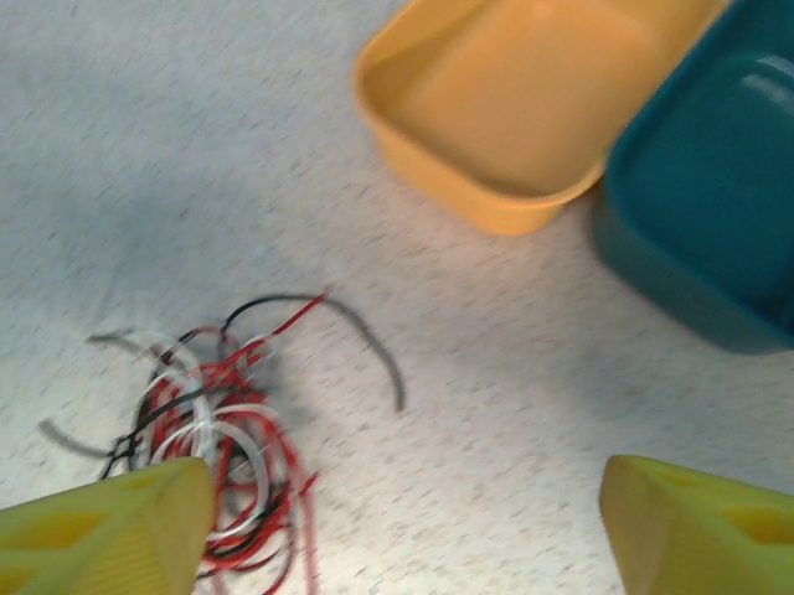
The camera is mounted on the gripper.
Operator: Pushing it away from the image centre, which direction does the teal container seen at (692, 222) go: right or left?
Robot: Right.
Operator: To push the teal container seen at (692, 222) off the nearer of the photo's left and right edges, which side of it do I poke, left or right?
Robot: Left.
